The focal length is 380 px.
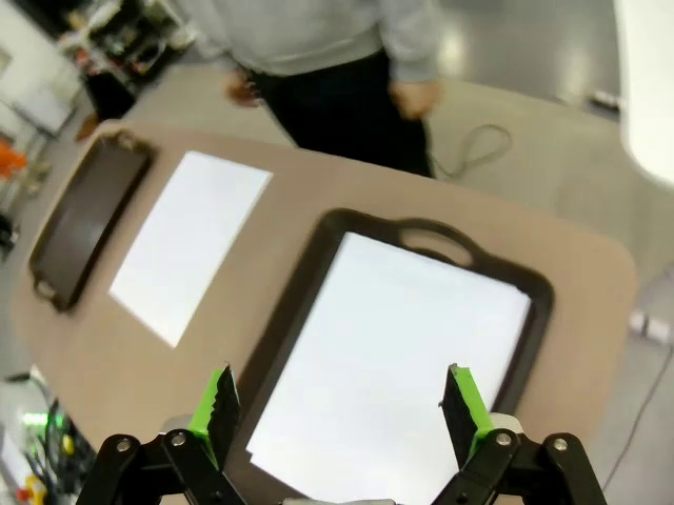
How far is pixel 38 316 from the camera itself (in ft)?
2.18

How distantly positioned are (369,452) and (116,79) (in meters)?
3.12

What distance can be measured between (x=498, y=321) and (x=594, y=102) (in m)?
1.58

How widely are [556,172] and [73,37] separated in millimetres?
3481

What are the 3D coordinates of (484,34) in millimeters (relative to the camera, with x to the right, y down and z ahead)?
(762, -1206, 1634)

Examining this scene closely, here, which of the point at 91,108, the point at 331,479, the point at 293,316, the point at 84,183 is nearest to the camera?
the point at 331,479

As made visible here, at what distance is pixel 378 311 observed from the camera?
422 millimetres

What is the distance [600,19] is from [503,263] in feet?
7.18

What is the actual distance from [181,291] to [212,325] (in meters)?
0.08

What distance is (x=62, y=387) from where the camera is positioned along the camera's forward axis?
1.848 feet

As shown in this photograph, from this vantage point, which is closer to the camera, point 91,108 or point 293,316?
point 293,316

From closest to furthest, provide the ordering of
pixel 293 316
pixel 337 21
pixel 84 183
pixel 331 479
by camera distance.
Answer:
pixel 331 479, pixel 293 316, pixel 337 21, pixel 84 183

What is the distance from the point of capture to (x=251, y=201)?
546 millimetres

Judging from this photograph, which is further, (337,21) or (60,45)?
(60,45)

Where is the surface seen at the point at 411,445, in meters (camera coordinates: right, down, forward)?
(0.073, 0.186, 0.355)

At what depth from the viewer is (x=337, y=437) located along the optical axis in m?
0.38

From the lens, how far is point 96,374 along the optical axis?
54.2 cm

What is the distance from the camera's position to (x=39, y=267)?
0.71 metres

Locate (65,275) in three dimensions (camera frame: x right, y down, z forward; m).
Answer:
(-0.578, 0.023, 0.658)

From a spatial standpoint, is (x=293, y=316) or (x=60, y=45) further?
(x=60, y=45)

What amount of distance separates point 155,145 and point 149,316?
14.55 inches

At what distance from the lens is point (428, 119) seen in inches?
61.73

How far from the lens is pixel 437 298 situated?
1.328ft
